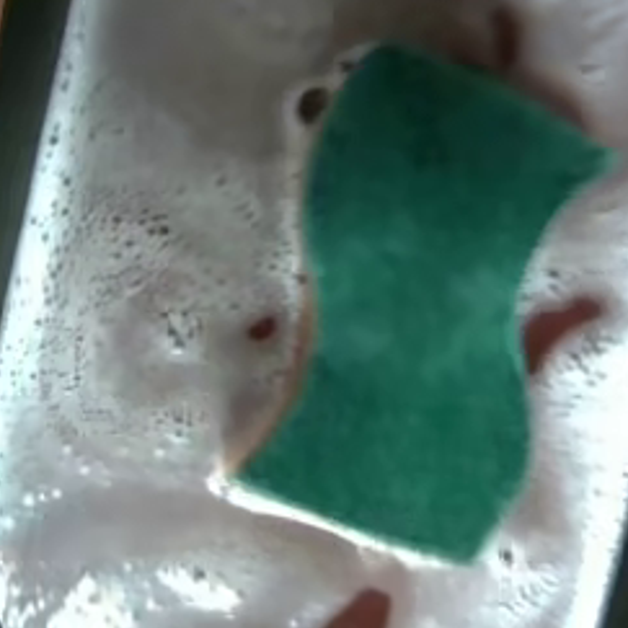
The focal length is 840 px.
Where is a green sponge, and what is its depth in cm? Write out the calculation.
Location: (450, 166)
Endpoints: (361, 531), (483, 77)
Size in the image = sqrt((483 - 361)**2 + (531 - 77)**2) = 470 px
Actual size ~ 11.3 cm
Distance = focal length * actual size / size in the image = 840 * 11.3 / 470 = 20.2 cm
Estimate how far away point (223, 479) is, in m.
0.22
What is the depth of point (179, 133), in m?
0.21
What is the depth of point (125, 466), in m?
0.22
